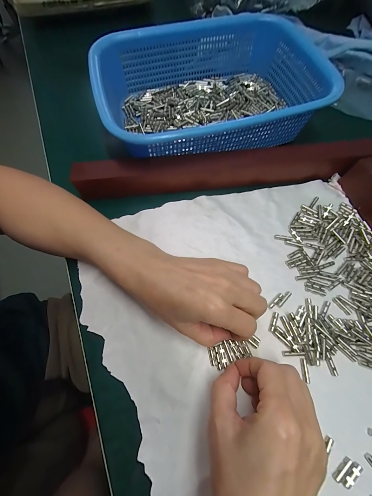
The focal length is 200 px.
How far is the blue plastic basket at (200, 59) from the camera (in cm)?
28.1
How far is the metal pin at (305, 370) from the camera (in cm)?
19.0
